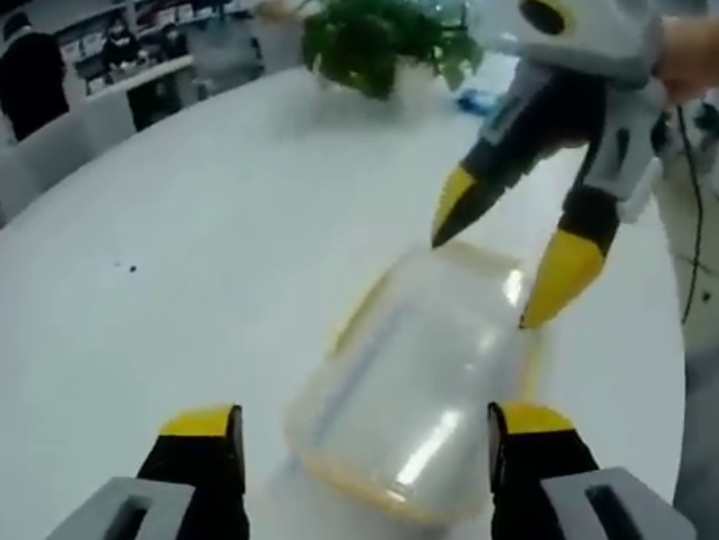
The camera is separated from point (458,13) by 50.8 cm.
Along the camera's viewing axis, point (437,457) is 19.5 cm out.
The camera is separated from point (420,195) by 41.2 cm.
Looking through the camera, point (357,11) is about 46.5 cm away.
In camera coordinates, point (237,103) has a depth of 79.5 cm.
